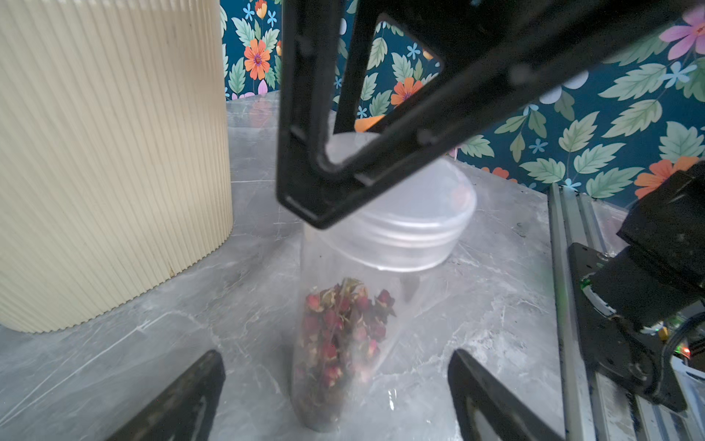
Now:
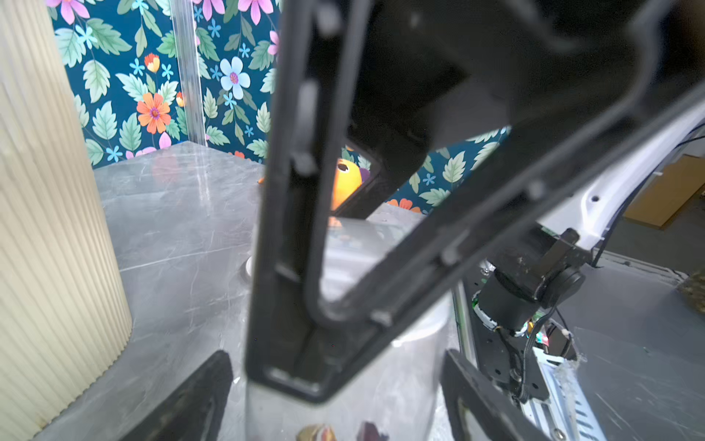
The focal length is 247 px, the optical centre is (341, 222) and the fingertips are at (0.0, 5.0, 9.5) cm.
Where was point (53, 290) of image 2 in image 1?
[190, 163]
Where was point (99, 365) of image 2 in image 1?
[210, 245]
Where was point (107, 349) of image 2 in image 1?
[216, 234]
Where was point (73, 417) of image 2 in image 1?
[190, 276]
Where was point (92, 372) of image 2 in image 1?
[205, 248]
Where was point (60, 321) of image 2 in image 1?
[191, 191]
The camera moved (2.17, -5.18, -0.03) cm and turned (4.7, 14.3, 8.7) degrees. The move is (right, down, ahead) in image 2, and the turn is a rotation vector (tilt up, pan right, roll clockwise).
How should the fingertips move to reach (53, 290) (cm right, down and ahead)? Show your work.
In image 1: (190, 163)
Lens distortion: small, but non-square pixels can throw off triangulation
Depth by eye ≈ 16.9 cm
Right of the camera ≈ -19.8 cm
Down from the camera ≈ 4.4 cm
Offset = (right, down, depth) − fingertips = (-19.8, 4.4, 16.9) − (0.0, 5.0, 9.5) = (-19.8, -0.6, 7.4) cm
Between the fingers? no
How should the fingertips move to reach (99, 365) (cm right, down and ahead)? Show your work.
In image 1: (210, 245)
Lens distortion: small, but non-square pixels can throw off triangulation
Depth by eye ≈ 21.9 cm
Right of the camera ≈ -21.6 cm
Down from the camera ≈ 12.0 cm
Offset = (right, down, depth) − fingertips = (-21.6, 12.0, 21.9) − (0.0, 5.0, 9.5) = (-21.6, 7.0, 12.4) cm
Between the fingers? no
